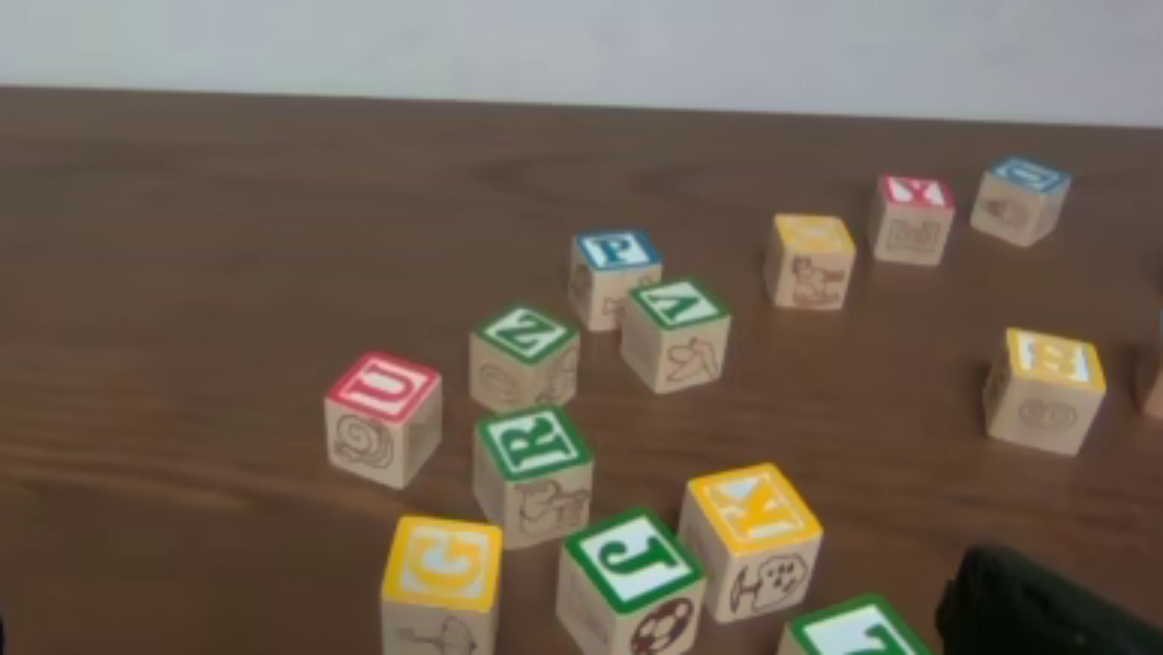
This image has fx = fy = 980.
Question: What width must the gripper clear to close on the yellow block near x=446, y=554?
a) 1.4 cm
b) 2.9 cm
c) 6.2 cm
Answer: b) 2.9 cm

